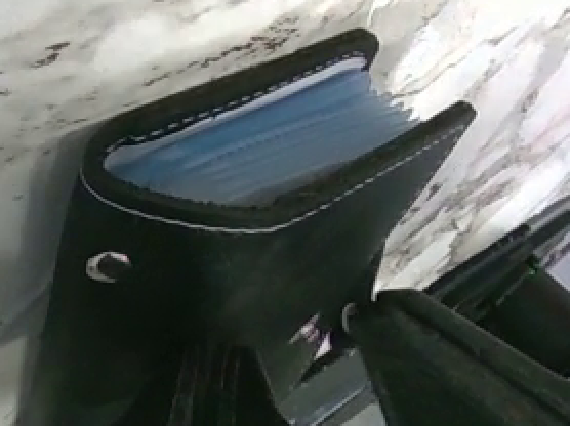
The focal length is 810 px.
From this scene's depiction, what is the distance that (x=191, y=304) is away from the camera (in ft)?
0.408

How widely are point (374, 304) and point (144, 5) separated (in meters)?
0.104

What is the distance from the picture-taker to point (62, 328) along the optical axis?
132 millimetres

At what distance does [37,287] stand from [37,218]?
0.059ft

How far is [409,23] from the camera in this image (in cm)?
16.4

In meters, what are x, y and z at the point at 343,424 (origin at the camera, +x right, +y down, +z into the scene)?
(0.038, 0.140, 0.524)

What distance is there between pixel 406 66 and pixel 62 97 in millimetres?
96

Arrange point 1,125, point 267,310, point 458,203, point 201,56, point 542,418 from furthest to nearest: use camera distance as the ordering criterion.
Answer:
point 458,203
point 542,418
point 267,310
point 201,56
point 1,125

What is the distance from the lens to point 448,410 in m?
0.180

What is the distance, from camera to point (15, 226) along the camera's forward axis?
0.113m

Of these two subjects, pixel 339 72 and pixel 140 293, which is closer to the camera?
pixel 140 293

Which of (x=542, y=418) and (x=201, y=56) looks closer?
(x=201, y=56)

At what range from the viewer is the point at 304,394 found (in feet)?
1.229

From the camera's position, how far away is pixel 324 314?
0.536 feet

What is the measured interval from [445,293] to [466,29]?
0.273 m

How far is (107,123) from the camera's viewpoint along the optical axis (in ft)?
0.369

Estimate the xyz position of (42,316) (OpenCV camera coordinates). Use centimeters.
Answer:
(-4.2, 1.8, 13.7)

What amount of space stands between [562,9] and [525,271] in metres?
0.318

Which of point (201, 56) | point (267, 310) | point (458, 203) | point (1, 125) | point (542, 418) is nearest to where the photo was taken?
point (1, 125)

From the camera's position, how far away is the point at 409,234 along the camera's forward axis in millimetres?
291

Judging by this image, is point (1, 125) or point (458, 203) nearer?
point (1, 125)

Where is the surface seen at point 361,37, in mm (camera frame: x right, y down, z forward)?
(14, -32, 148)

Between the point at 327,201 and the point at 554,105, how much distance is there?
0.218 m
